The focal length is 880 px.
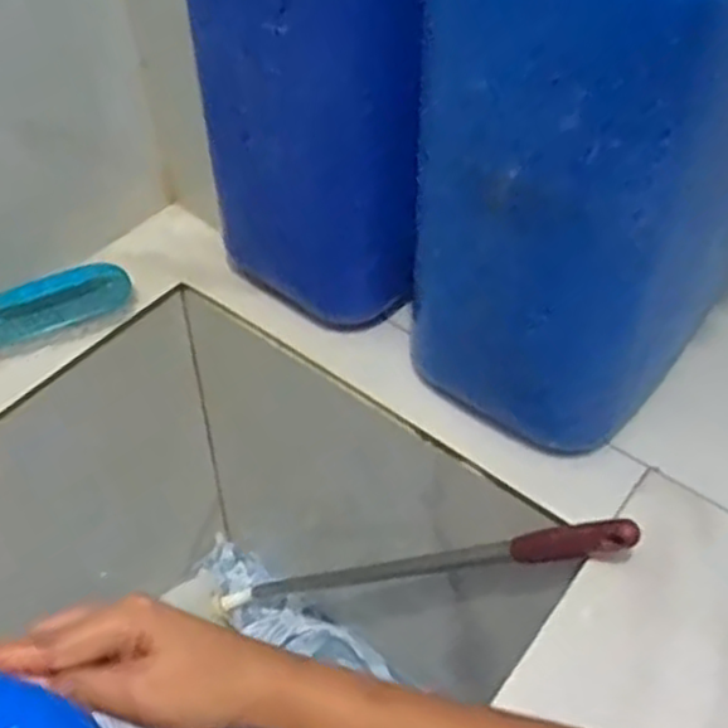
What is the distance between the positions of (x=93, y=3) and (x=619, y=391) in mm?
485

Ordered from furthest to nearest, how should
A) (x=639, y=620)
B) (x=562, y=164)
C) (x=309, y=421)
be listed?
(x=309, y=421), (x=639, y=620), (x=562, y=164)

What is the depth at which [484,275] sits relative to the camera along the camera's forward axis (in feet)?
1.745

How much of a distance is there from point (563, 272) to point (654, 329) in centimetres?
9.3

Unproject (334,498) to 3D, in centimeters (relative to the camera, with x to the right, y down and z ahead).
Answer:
(-3.1, 13.9, 93.4)

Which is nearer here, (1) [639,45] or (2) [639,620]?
(1) [639,45]

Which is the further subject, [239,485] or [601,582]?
[239,485]

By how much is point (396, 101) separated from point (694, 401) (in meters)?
0.643

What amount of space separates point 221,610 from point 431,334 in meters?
0.453

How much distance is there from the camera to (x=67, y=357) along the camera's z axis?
712mm

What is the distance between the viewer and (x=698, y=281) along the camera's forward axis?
1.912 feet

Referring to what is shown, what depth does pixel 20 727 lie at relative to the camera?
0.310 meters

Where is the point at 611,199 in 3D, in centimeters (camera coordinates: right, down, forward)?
(13.1, -8.7, 45.9)

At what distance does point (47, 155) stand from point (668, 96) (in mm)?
509

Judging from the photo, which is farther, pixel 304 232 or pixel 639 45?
pixel 304 232

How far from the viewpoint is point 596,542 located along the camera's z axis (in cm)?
57.0

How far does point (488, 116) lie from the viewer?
456 millimetres

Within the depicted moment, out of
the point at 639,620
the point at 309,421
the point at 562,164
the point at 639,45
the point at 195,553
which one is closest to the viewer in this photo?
the point at 639,45

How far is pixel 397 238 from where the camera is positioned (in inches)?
23.74

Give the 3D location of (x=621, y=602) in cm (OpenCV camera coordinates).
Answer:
(16.9, 15.6, 58.9)

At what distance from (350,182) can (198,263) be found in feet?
0.745

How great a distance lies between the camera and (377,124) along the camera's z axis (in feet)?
1.778

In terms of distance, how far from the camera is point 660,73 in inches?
15.77
